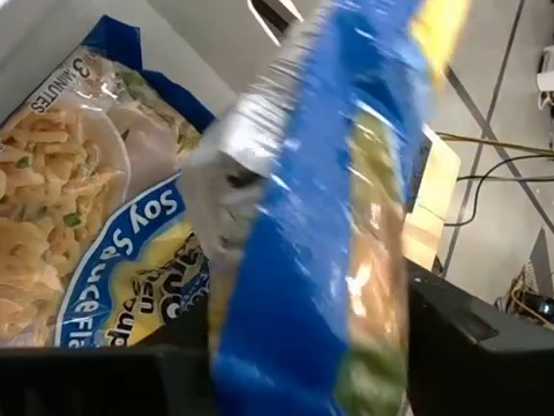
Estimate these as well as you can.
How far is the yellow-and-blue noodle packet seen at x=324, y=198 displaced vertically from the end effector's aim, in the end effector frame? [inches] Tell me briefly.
Estimate: 1.3 in up.
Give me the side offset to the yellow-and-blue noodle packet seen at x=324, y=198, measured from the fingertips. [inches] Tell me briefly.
Estimate: 0.2 in left.
